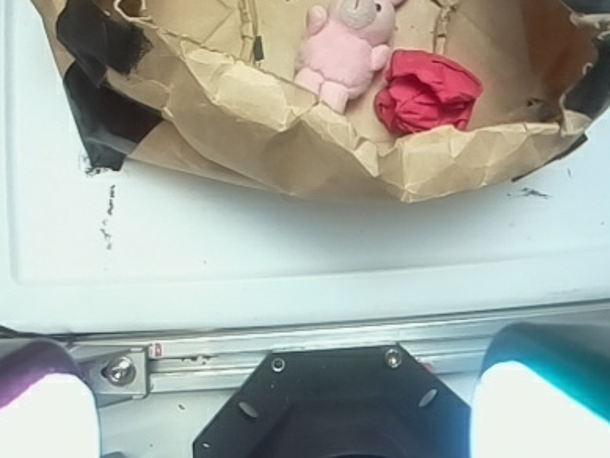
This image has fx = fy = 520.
What is the depth separation between pixel <446, 96> and pixel <38, 50>, the farther of the two? [cm]
I'd say 5 cm.
please estimate depth for pixel <113, 359>
[cm]
The camera is 33 cm from pixel <113, 359>.
What's the spatial distance between pixel <38, 50> and pixel <507, 196>? [cm]
The distance is about 32 cm.
the depth at pixel <490, 146>? [cm]
It's roughly 20 cm from the lens.
how far is it pixel <490, 146> to pixel <446, 96>
[cm]
I'd say 8 cm.
